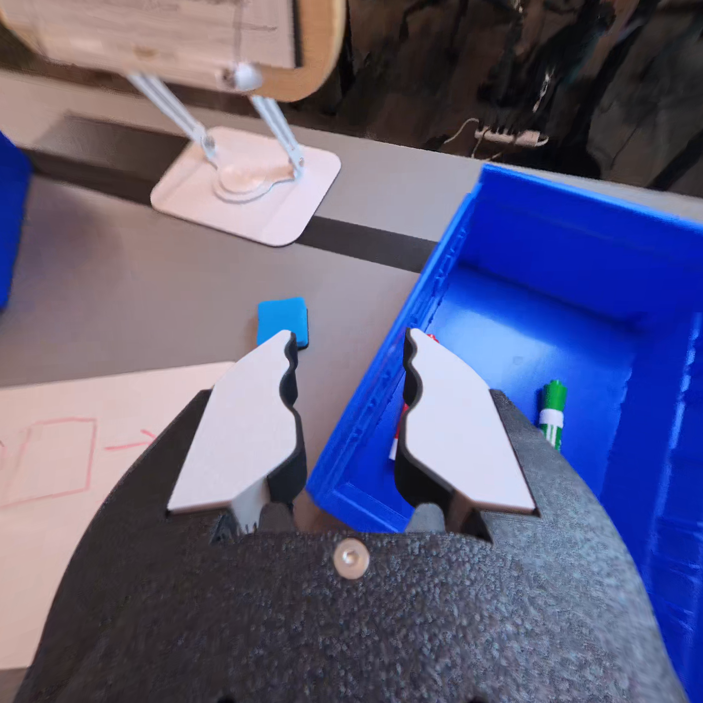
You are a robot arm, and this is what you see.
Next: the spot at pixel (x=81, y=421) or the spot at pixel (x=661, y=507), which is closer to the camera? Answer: spot at pixel (x=661, y=507)
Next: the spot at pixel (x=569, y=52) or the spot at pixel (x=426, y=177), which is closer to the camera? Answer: spot at pixel (x=426, y=177)
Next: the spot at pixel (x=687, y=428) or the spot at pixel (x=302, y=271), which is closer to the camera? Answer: spot at pixel (x=687, y=428)
